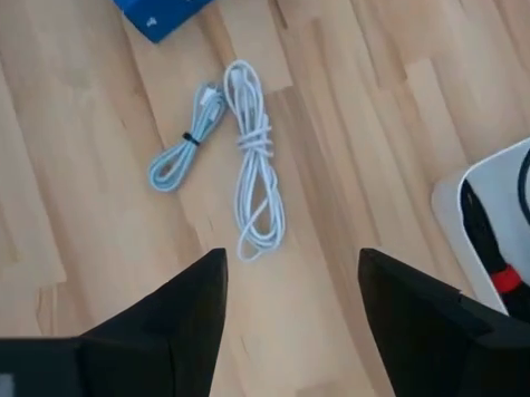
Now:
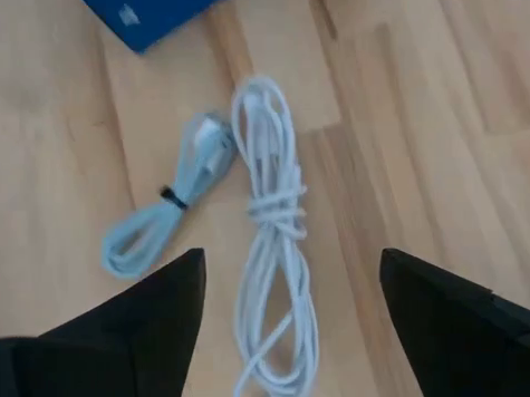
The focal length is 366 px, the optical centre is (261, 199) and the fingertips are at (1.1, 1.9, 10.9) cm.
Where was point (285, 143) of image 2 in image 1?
[257, 100]
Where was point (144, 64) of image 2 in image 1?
[160, 50]
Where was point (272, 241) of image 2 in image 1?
[254, 158]
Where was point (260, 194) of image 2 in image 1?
[244, 132]
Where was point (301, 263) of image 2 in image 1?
[271, 171]
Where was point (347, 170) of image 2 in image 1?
[296, 115]
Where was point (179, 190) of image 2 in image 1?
[194, 133]
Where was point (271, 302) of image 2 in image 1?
[255, 193]
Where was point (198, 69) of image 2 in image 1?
[196, 53]
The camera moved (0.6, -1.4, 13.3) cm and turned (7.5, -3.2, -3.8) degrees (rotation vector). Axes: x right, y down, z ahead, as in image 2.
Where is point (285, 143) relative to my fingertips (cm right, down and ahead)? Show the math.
In image 1: (257, 100)
Lens distortion: small
Corrected for the turn = (257, 100) rotated by (-7.5, 3.2, 3.8) degrees = (282, 150)
Disparity in y = 150 − 143 = 7 px, too small to triangulate
Depth by eye ≈ 18.6 cm
Right of the camera = (x − centre x) × depth ÷ focal length = (285 − 261) × 18.6 ÷ 366 = 1.2 cm
Down from the camera = (y − centre y) × depth ÷ focal length = (143 − 199) × 18.6 ÷ 366 = -2.8 cm
Offset = (right, down, depth) − fingertips = (1.2, -2.8, 18.6) − (1.1, 1.9, 10.9) = (0.1, -4.7, 7.7) cm
If I closed now, would that point be between the fingertips? no
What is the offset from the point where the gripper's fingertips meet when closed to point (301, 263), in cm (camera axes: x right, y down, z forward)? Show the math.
In image 1: (271, 171)
Lens distortion: small
Corrected for the turn = (271, 171) rotated by (-7.5, 3.2, 3.8) degrees = (292, 220)
Disparity in y = 220 − 263 = -43 px
Pixels from centre = 220 − 199 = 21 px
Depth = (focal length × move down − pixels from centre × move ahead) ÷ disparity = (366 × (-1.4) − 21 × 13.3) ÷ (-43) = (-512.4 − 279.3) ÷ (-43) = -791.7 ÷ (-43) = 18.4 cm
Right of the camera = (x − centre x) × depth ÷ focal length = (301 − 261) × 18.4 ÷ 366 = 2.0 cm
Down from the camera = (y − centre y) × depth ÷ focal length = (263 − 199) × 18.4 ÷ 366 = 3.2 cm
Offset = (right, down, depth) − fingertips = (2.0, 3.2, 18.4) − (1.1, 1.9, 10.9) = (0.9, 1.3, 7.5) cm
If I closed now, would that point be between the fingertips? no
